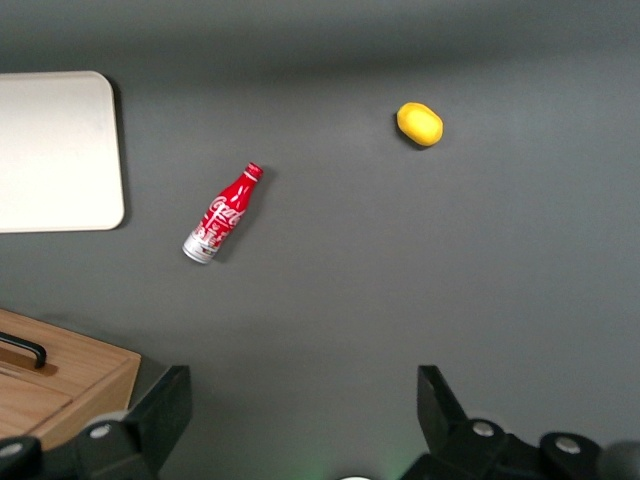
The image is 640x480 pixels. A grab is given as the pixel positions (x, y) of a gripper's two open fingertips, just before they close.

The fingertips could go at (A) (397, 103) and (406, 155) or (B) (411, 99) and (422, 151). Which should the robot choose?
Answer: B

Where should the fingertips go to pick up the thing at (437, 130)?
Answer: [[404, 142], [433, 107]]

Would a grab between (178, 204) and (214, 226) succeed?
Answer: No

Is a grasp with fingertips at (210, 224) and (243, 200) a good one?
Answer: No

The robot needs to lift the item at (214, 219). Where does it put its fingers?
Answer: [[209, 200], [243, 225]]

